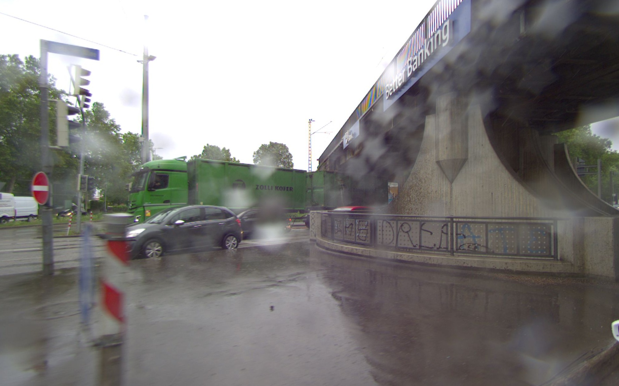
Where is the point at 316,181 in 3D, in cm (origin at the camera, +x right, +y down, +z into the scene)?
(45, -74, 2270)

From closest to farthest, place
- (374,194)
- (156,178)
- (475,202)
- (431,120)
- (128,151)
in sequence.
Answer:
(475,202) < (431,120) < (156,178) < (374,194) < (128,151)

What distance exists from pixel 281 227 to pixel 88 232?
10237 millimetres

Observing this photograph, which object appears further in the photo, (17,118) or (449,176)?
(17,118)

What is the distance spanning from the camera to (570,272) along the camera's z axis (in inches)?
233

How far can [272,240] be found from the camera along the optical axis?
12.8m

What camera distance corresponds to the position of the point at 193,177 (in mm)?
17664

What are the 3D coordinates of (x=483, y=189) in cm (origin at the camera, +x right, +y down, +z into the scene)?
(515, -9, 957)

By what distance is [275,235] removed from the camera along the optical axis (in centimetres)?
1509

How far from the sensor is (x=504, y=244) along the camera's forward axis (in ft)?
20.9

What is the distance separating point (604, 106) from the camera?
43.9ft

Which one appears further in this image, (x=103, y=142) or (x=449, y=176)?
(x=103, y=142)

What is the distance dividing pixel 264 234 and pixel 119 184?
59.7m

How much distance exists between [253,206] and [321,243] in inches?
374

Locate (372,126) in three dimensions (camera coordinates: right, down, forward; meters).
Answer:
(3.79, -3.86, 19.57)

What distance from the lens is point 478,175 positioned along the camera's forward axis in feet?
31.8

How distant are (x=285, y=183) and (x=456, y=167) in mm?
11444

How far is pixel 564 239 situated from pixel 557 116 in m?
12.5

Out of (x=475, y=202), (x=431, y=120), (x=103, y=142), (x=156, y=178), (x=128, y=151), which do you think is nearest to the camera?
(x=475, y=202)

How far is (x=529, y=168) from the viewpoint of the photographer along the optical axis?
12.5 metres

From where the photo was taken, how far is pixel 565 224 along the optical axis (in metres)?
6.01

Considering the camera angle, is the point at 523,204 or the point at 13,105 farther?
the point at 13,105

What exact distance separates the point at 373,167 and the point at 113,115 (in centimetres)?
4485
